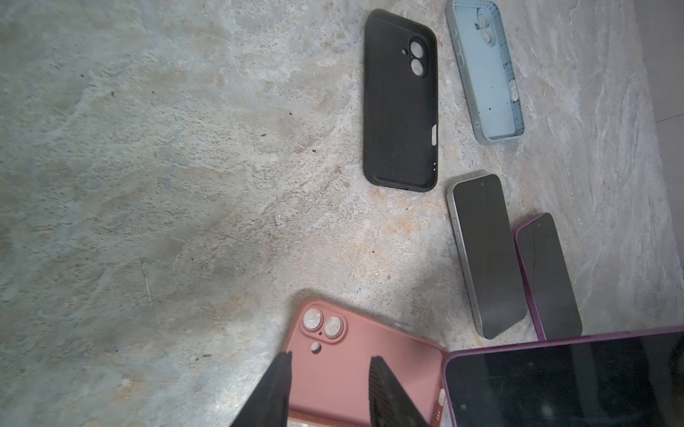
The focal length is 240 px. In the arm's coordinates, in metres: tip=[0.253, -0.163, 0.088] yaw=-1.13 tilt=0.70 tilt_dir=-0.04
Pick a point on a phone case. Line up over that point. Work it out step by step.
Phone case: pixel (400, 94)
Spot straight below the gripper: (285, 321)
Offset right in the picture ≈ 0.101 m
Offset up in the picture ≈ 0.183 m
Picture right, in the arm's axes = (cos(yaw), sin(yaw)) = (cos(-1.13), sin(-1.13)) = (0.427, -0.904)
Picture up, in the arm's axes = (-sin(yaw), cos(yaw)) = (0.904, 0.427)
Move = offset right × picture right + offset up × picture up = 0.101 × (0.427, -0.904) + 0.183 × (0.904, 0.427) = (0.209, -0.013) m
New position = tip + move = (0.253, -0.163) + (0.209, -0.013) = (0.462, -0.176) m
Distance to move = √(0.209² + (-0.013)²) = 0.209 m
Lined up to begin with (within 0.02 m)? 0.209 ≥ 0.02, so no
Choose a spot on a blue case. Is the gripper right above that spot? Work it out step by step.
Blue case: pixel (473, 16)
Spot straight below the gripper: (285, 321)
Offset right in the picture ≈ 0.203 m
Offset up in the picture ≈ 0.295 m
Picture right, in the arm's axes = (cos(yaw), sin(yaw)) = (cos(-1.13), sin(-1.13)) = (0.427, -0.904)
Picture up, in the arm's axes = (-sin(yaw), cos(yaw)) = (0.904, 0.427)
Move = offset right × picture right + offset up × picture up = 0.203 × (0.427, -0.904) + 0.295 × (0.904, 0.427) = (0.353, -0.058) m
New position = tip + move = (0.253, -0.163) + (0.353, -0.058) = (0.606, -0.221) m
Distance to move = √(0.353² + (-0.058)²) = 0.358 m
Lined up (within 0.02 m)? 0.358 ≥ 0.02, so no
